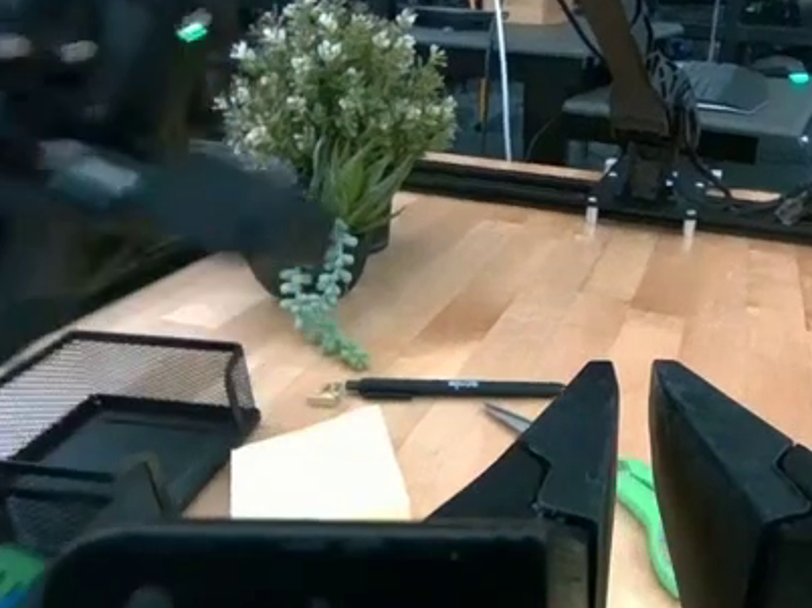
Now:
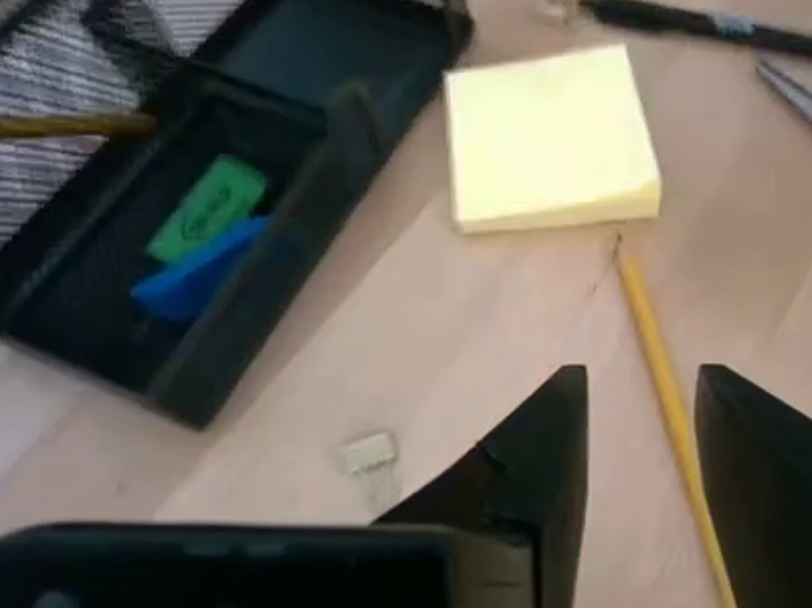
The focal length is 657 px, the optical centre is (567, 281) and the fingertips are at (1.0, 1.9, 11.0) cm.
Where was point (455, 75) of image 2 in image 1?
[241, 449]
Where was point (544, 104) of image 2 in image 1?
[313, 454]
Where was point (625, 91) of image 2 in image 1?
[381, 440]
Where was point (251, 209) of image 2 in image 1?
[26, 583]
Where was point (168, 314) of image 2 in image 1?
out of view
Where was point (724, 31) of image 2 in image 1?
[457, 388]
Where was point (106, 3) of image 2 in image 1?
out of view
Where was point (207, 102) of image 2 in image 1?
[0, 498]
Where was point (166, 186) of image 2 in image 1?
out of view
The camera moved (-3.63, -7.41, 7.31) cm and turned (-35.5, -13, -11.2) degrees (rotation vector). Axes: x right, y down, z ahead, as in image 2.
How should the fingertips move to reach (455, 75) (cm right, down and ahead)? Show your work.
Same point in image 1: (241, 449)
Lens distortion: small
With the camera's turn undone = (241, 449) rotated by (35.5, 13, 11.2) degrees = (415, -22)
Disparity in y = -22 - 75 = -97 px
Pixels from centre = -22 - 281 = -303 px
Depth = (focal length * move down - pixels from centre * move ahead) / disparity = (657 * (-7.41) - (-303) * 7.31) / (-97) = (-4868.37 - (-2214.93)) / (-97) = -2653.44 / (-97) = 27.4 cm
Right of the camera = (x - centre x) * depth / focal length = (455 - 567) * 27.4 / 657 = -4.7 cm
Down from the camera = (y - centre y) * depth / focal length = (75 - 281) * 27.4 / 657 = -8.6 cm
From the fingertips = (right, down, depth) - fingertips = (-4.7, -8.6, 27.4) - (1.0, 1.9, 11.0) = (-5.7, -10.5, 16.4) cm
If I closed now, would that point be between the fingertips? no
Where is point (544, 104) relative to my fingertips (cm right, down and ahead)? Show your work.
Same point in image 1: (313, 454)
Lens distortion: small
With the camera's turn undone = (313, 454) rotated by (35.5, 13, 11.2) degrees = (481, -4)
Disparity in y = -4 - 104 = -108 px
Pixels from centre = -4 - 281 = -285 px
Depth = (focal length * move down - pixels from centre * move ahead) / disparity = (657 * (-7.41) - (-285) * 7.31) / (-108) = (-4868.37 - (-2083.35)) / (-108) = -2785.02 / (-108) = 25.8 cm
Right of the camera = (x - centre x) * depth / focal length = (544 - 567) * 25.8 / 657 = -0.9 cm
Down from the camera = (y - centre y) * depth / focal length = (104 - 281) * 25.8 / 657 = -7.0 cm
From the fingertips = (right, down, depth) - fingertips = (-0.9, -7.0, 25.8) - (1.0, 1.9, 11.0) = (-1.9, -8.9, 14.8) cm
If I closed now, would that point be between the fingertips? no
